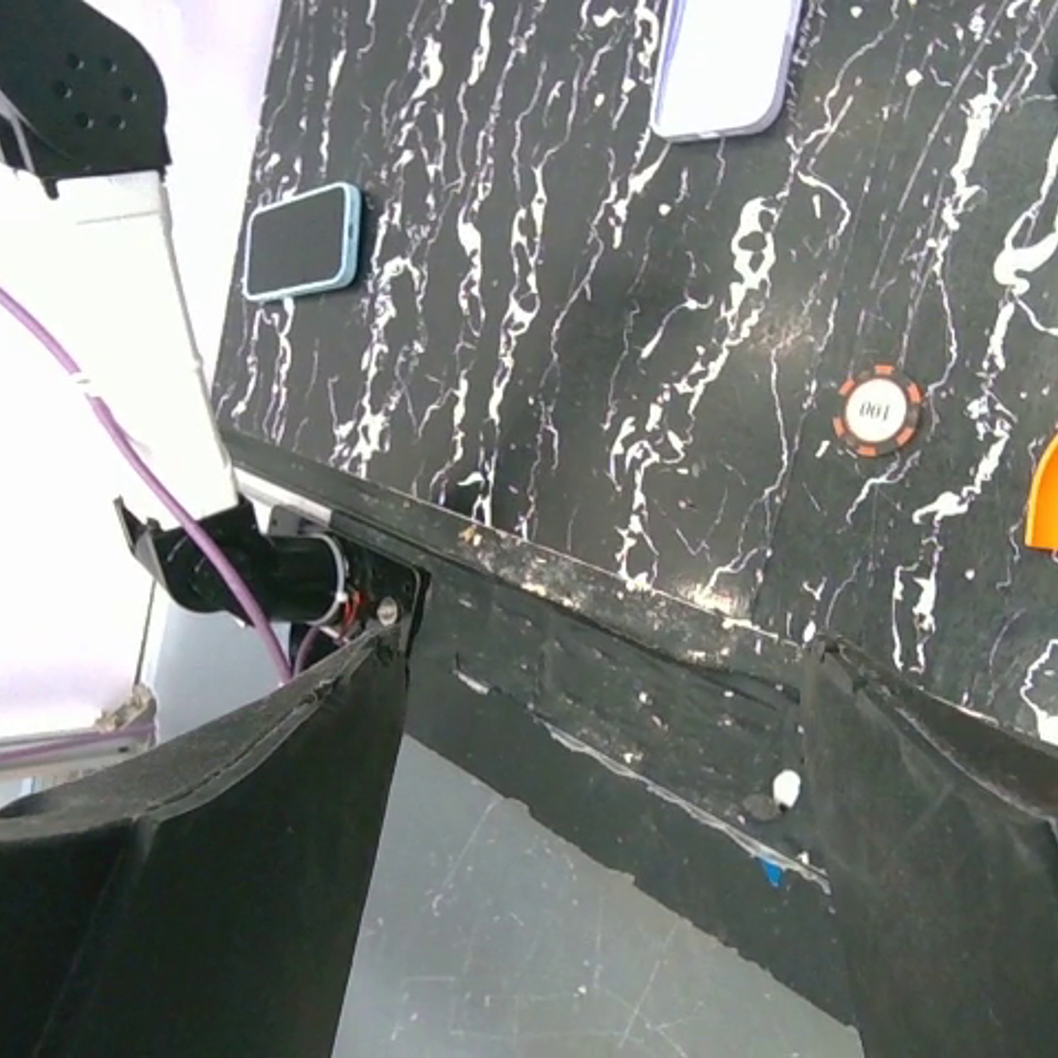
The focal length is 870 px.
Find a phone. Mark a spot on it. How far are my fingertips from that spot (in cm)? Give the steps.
Where the fingertips would meet: pixel (600, 653), depth ≈ 14.9 cm
Phone: pixel (303, 236), depth ≈ 67.0 cm
Forward = object depth - fingertip depth = 67.0 - 14.9 = 52.1 cm
Right of the fingertips ≈ -23.7 cm
Down from the fingertips ≈ -25.4 cm
Distance = √(forward² + right² + down²) = √(52.1² + (-23.7)² + (-25.4)²) = 62.6 cm
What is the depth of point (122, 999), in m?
0.06
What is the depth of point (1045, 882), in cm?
6.5
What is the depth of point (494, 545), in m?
0.54
